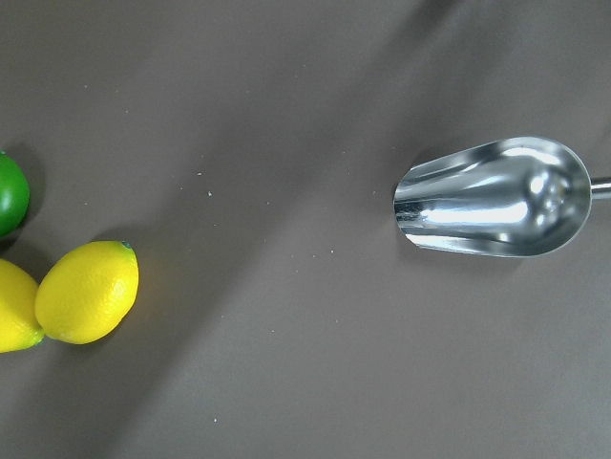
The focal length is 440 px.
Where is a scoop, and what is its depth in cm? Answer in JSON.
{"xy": [514, 196], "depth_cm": 36.5}
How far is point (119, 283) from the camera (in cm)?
34.1
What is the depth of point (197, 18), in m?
0.380
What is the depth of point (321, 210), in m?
0.386
